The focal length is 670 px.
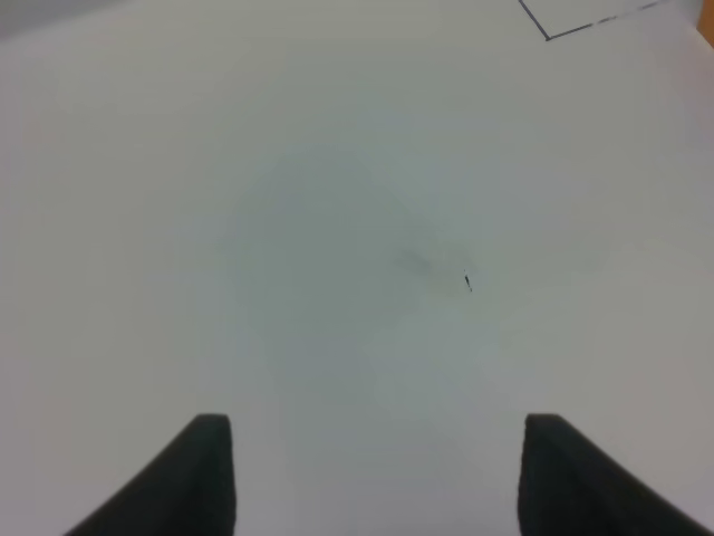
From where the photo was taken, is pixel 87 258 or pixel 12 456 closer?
pixel 12 456

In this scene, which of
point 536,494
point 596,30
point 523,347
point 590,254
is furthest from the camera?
point 596,30

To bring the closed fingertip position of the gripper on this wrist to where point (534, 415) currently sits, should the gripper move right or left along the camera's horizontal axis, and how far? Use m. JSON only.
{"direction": "right", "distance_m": 0.084}

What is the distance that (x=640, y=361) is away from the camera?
14.09 inches

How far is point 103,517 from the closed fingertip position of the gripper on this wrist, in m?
0.05

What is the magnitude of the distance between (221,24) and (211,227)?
0.20 meters

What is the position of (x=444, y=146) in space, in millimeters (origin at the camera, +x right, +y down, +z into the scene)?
(55, -84, 454)

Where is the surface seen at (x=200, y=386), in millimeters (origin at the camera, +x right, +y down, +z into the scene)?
(-93, 65, 386)

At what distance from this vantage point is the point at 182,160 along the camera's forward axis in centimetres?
48.1

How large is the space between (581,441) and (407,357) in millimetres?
273

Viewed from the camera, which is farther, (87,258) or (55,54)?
(55,54)

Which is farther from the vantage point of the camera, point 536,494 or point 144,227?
point 144,227

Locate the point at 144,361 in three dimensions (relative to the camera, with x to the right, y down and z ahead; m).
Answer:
(-0.128, 0.052, 0.399)

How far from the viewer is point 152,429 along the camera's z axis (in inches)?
14.80

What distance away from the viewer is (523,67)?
48.2 cm

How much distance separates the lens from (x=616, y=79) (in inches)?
18.24

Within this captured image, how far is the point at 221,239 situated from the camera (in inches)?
17.29

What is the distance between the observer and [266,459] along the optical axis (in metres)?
0.36

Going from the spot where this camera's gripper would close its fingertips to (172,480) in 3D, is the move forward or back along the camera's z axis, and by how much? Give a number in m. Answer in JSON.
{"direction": "back", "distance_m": 0.029}

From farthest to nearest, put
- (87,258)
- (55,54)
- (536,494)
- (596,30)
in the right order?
(55,54)
(596,30)
(87,258)
(536,494)

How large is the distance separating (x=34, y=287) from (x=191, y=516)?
0.39 metres

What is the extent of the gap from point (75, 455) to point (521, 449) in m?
0.24

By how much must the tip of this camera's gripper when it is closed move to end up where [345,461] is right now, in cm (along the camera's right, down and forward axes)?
(-1.3, 6.8, 22.8)

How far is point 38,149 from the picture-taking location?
506mm

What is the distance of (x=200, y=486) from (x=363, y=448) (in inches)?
10.38

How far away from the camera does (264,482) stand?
1.153 ft

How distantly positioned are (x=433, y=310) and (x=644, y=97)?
0.21m
